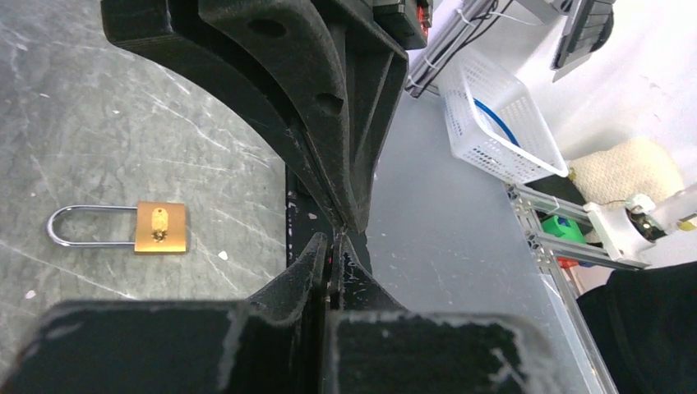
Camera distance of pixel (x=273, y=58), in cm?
8.6 cm.
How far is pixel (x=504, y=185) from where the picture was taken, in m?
0.782 m.
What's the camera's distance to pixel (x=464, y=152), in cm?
72.1 cm.
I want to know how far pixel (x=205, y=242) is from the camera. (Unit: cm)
38.7 cm.
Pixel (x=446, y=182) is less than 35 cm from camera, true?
No.
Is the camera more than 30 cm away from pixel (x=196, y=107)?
Yes.
